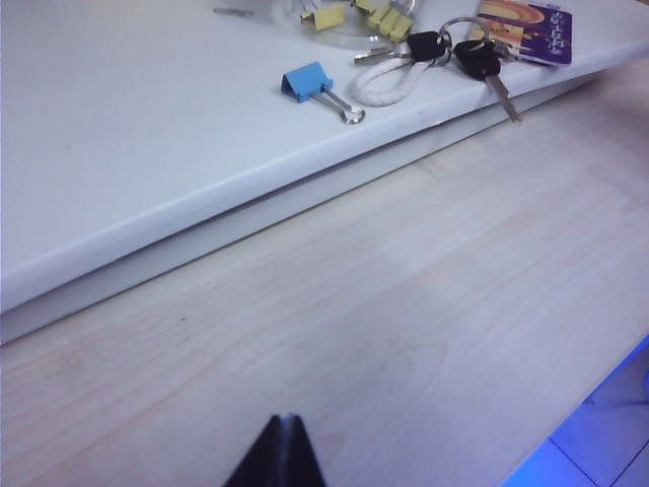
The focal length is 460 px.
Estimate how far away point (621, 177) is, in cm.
32.9
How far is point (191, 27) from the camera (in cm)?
30.1
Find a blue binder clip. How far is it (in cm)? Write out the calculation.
Location: (307, 81)
Opposite edges: (290, 71), (364, 115)
Apparent size = √((364 − 290)² + (115 − 71)²) = 86 px
Real size ≈ 4.8 cm
Depth = focal length × real size ÷ apparent size = 460 × 4.8 ÷ 86 = 25.7 cm
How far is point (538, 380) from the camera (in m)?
0.217
